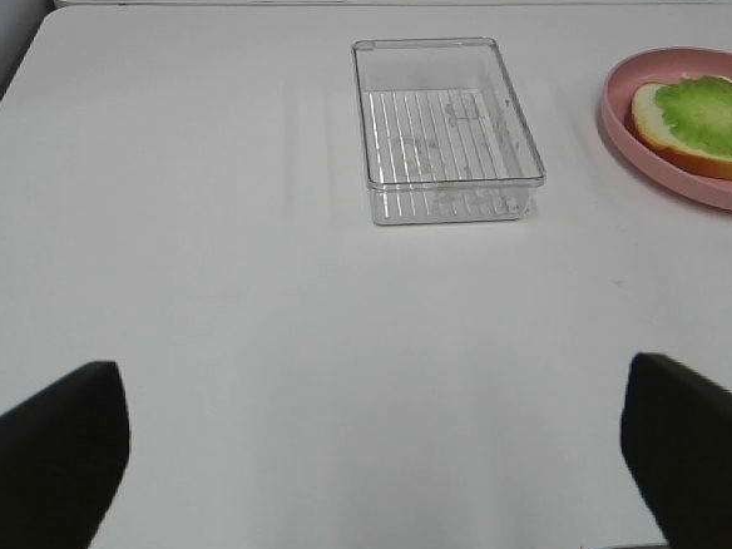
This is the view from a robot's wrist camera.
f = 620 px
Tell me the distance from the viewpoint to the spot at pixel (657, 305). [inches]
about 17.3 inches

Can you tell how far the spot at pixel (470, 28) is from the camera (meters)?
about 0.654 meters

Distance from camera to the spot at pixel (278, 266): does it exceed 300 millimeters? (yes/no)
yes

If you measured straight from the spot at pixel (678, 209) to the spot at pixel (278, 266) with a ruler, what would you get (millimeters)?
about 321 millimeters

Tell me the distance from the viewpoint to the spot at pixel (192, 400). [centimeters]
about 38.8 centimeters

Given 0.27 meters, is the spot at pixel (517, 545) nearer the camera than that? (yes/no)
no

